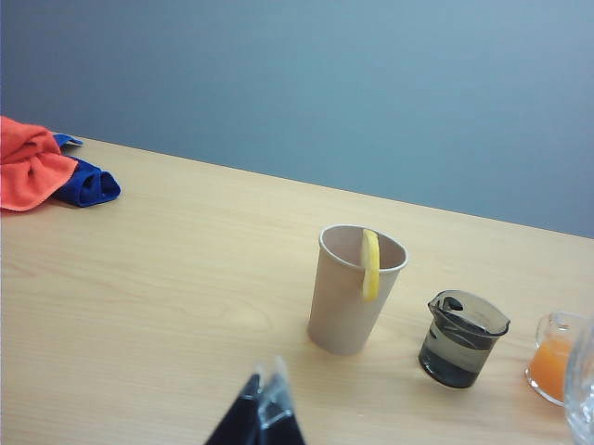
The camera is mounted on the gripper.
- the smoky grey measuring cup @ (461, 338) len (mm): 80
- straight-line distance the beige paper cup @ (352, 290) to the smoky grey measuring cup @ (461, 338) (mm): 97
